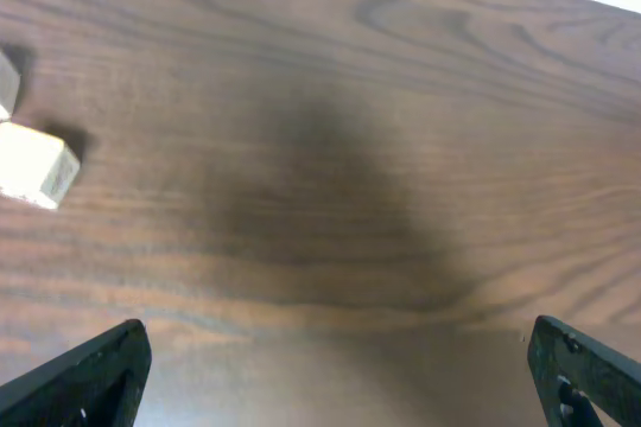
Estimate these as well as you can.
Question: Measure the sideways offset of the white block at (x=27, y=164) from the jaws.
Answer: Seen from the wrist camera, the white block at (x=27, y=164) is offset from the fingertips by 15.4 centimeters left.

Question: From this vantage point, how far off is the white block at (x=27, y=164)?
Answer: The picture puts the white block at (x=27, y=164) at a depth of 19.3 centimeters.

